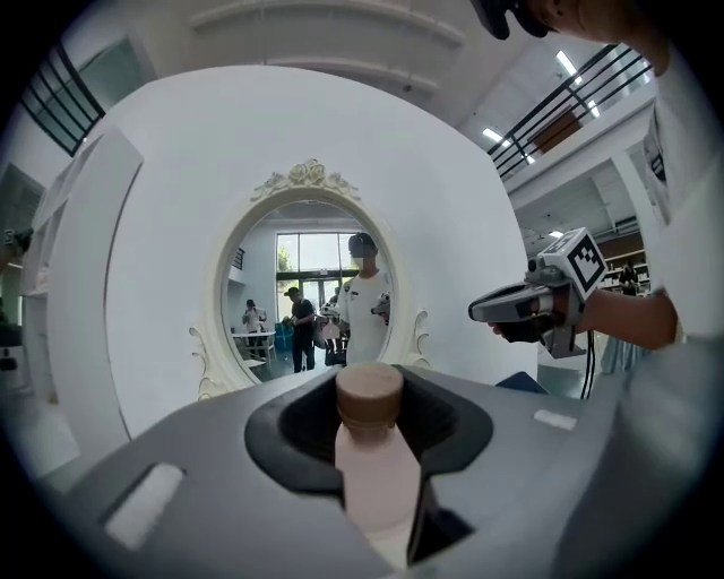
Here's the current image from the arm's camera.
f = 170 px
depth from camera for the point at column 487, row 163 roughly 72.9cm
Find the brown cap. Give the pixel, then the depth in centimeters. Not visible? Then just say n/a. column 370, row 392, 7.7cm
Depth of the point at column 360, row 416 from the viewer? roughly 7.9cm
